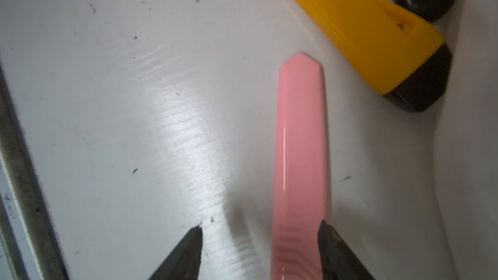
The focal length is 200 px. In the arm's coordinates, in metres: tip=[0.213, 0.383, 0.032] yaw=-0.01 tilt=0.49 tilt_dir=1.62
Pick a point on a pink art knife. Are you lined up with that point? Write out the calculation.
Pink art knife: pixel (303, 136)
Going straight down, the gripper lands at: (258, 218)
Offset right in the image: about 0.024 m
Offset up in the image: about 0.046 m
Image right, in the arm's axes = (cos(yaw), sin(yaw)) = (cos(-0.01), sin(-0.01)) = (1.000, -0.010)
Image up, in the arm's axes = (-sin(yaw), cos(yaw)) = (0.010, 1.000)
Move = offset right * image right + offset up * image up = 0.024 * (1.000, -0.010) + 0.046 * (0.010, 1.000) = (0.024, 0.046) m
Goal = tip + move = (0.213, 0.383) + (0.024, 0.046) = (0.237, 0.429) m
Distance to move = sqrt(0.024^2 + 0.046^2) = 0.052 m
Lined up (within 0.02 m)? 0.052 >= 0.02, so no
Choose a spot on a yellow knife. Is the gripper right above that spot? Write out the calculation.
Yellow knife: pixel (353, 11)
Going straight down, the gripper lands at: (258, 218)
Offset right in the image: about 0.046 m
Offset up in the image: about 0.103 m
Image right, in the arm's axes = (cos(yaw), sin(yaw)) = (cos(-0.01), sin(-0.01)) = (1.000, -0.010)
Image up, in the arm's axes = (-sin(yaw), cos(yaw)) = (0.010, 1.000)
Move = offset right * image right + offset up * image up = 0.046 * (1.000, -0.010) + 0.103 * (0.010, 1.000) = (0.047, 0.103) m
Goal = tip + move = (0.213, 0.383) + (0.047, 0.103) = (0.260, 0.486) m
Distance to move = sqrt(0.047^2 + 0.103^2) = 0.113 m
Lined up (within 0.02 m)? 0.113 >= 0.02, so no
